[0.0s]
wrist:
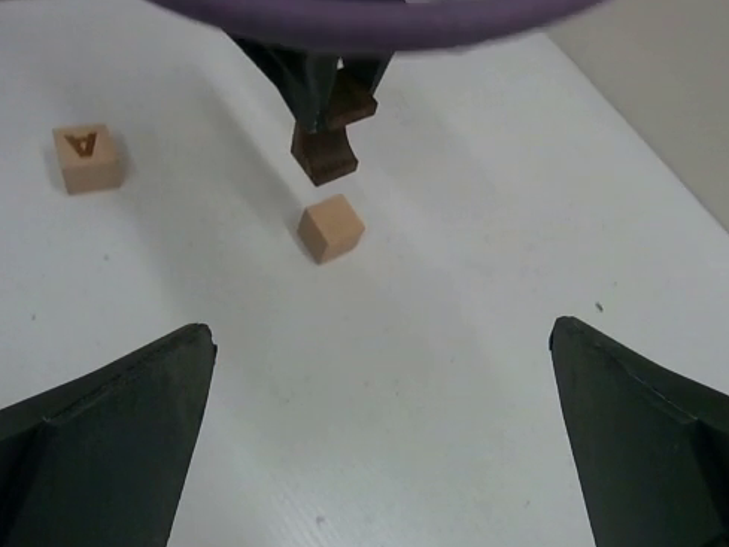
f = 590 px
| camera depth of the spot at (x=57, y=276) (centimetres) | 34.8 |
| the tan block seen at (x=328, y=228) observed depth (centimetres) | 37.9 |
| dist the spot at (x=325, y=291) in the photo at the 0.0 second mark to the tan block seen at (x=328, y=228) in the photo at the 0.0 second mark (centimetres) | 4.2 |
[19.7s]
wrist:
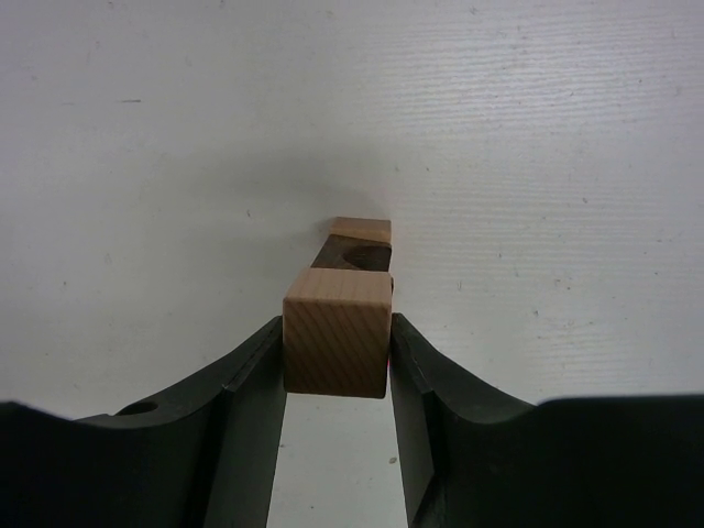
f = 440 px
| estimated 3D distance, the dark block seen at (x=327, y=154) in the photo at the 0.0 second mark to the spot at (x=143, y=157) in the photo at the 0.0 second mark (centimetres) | 14.2 |
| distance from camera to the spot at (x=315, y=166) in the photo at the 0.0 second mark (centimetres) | 33.4 |
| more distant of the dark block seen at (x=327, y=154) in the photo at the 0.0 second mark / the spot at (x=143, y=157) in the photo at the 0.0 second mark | spot at (x=143, y=157) in the photo at the 0.0 second mark |
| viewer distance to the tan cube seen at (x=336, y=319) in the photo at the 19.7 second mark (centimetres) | 12.1 |
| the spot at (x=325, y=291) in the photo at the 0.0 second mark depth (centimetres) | 39.0 |
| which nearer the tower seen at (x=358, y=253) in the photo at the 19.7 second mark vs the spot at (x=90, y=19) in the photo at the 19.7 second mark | tower seen at (x=358, y=253) in the photo at the 19.7 second mark |
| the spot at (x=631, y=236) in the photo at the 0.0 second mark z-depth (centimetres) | 49.1 |
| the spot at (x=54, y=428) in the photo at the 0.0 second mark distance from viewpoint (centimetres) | 8.6 |
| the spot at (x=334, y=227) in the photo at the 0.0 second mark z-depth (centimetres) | 38.0 |
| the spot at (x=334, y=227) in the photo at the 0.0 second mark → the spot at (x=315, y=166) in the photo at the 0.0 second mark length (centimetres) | 5.6 |
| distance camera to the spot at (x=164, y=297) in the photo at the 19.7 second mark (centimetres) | 25.1 |
